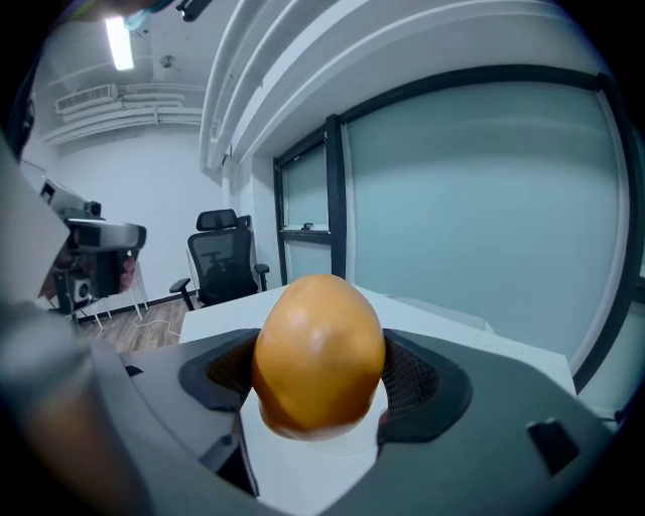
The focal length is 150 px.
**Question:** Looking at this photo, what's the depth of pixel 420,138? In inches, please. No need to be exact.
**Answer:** 24

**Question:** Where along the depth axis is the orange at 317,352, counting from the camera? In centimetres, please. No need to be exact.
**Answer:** 6

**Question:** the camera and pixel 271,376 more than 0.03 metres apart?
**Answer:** Yes

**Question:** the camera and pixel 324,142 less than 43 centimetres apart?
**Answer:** No

